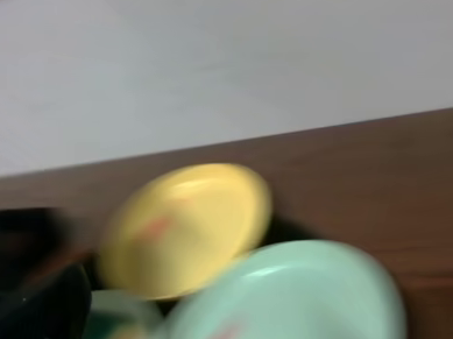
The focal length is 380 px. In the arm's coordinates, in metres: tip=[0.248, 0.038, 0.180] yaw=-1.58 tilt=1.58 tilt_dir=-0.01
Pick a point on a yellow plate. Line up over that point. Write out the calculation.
Yellow plate: pixel (186, 226)
Going straight down, the gripper lands: below the picture
Offset right in the picture ≈ -0.139 m
Offset up in the picture ≈ 0.289 m
Picture right, in the arm's axes = (cos(yaw), sin(yaw)) = (cos(-1.58), sin(-1.58)) = (-0.009, -1.000)
Picture up, in the arm's axes = (-sin(yaw), cos(yaw)) = (1.000, -0.009)
Move = offset right · picture right + offset up · picture up = -0.139 · (-0.009, -1.000) + 0.289 · (1.000, -0.009) = (0.290, 0.136) m
Goal = tip + move = (0.248, 0.038) + (0.290, 0.136) = (0.538, 0.174) m
Distance to move = √(0.290² + 0.136²) = 0.320 m
Lined up to begin with (within 0.02 m)? 0.320 ≥ 0.02, so no
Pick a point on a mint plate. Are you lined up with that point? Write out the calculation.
Mint plate: pixel (296, 297)
Going straight down, the gripper lands: below the picture
Offset right in the picture ≈ -0.020 m
Offset up in the picture ≈ 0.161 m
Picture right, in the arm's axes = (cos(yaw), sin(yaw)) = (cos(-1.58), sin(-1.58)) = (-0.009, -1.000)
Picture up, in the arm's axes = (-sin(yaw), cos(yaw)) = (1.000, -0.009)
Move = offset right · picture right + offset up · picture up = -0.020 · (-0.009, -1.000) + 0.161 · (1.000, -0.009) = (0.161, 0.019) m
Goal = tip + move = (0.248, 0.038) + (0.161, 0.019) = (0.409, 0.057) m
Distance to move = √(0.161² + 0.019²) = 0.162 m
Lined up (within 0.02 m)? 0.162 ≥ 0.02, so no
